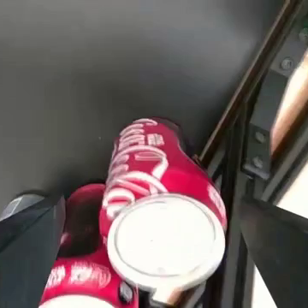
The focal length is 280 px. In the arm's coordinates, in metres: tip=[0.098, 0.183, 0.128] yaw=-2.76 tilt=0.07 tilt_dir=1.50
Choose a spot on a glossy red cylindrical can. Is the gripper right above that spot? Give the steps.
Glossy red cylindrical can: at (164, 217)
Going straight down, the gripper lands at: (149, 168)
Offset right in the picture ≈ 0.007 m
Offset up in the picture ≈ -0.017 m
Picture right, in the arm's axes = (cos(yaw), sin(yaw)) = (cos(-2.76), sin(-2.76)) = (-0.928, -0.372)
Picture up, in the arm's axes = (-sin(yaw), cos(yaw)) = (0.372, -0.928)
Move = offset right · picture right + offset up · picture up = 0.007 · (-0.928, -0.372) + (-0.017) · (0.372, -0.928) = (-0.013, 0.013) m
Goal = tip + move = (0.098, 0.183) + (-0.013, 0.013) = (0.085, 0.196) m
Length of the move = √((-0.013)² + 0.013²) = 0.018 m
Lined up (within 0.02 m)? 0.018 < 0.02, so yes
